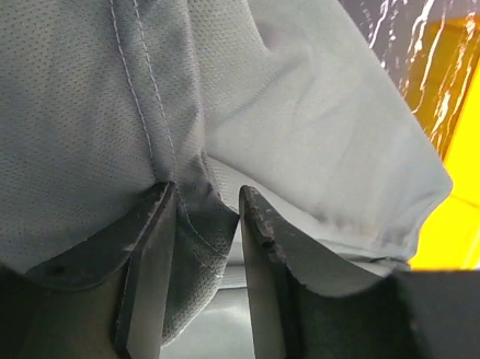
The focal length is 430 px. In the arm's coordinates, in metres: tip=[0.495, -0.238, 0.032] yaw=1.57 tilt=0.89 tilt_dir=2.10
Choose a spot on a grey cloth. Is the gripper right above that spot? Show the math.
Grey cloth: at (79, 39)
Where the gripper would land: (199, 191)
Offset right in the image ≈ -0.031 m
Offset up in the image ≈ 0.057 m
Image right, in the arm's axes = (cos(yaw), sin(yaw)) = (cos(1.57), sin(1.57)) = (0.001, 1.000)
Image up, in the arm's axes = (-sin(yaw), cos(yaw)) = (-1.000, 0.001)
Move = offset right · image right + offset up · image up = -0.031 · (0.001, 1.000) + 0.057 · (-1.000, 0.001) = (-0.057, -0.031) m
Target = tip + move = (0.495, -0.238) + (-0.057, -0.031) = (0.438, -0.269) m
Length of the move = √((-0.057)² + (-0.031)²) = 0.065 m
Lined up (within 0.02 m)? 0.065 ≥ 0.02, so no
